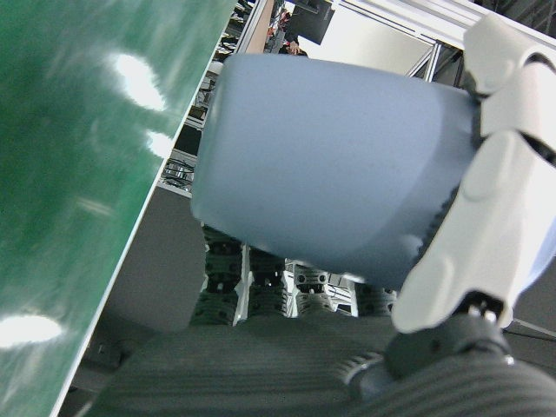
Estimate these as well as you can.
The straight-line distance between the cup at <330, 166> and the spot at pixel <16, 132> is 9.0 cm.
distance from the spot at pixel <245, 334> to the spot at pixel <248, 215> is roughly 3.3 cm
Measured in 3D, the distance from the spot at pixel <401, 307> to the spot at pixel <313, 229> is 3.5 cm.
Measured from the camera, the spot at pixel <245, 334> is 9.3 cm away.
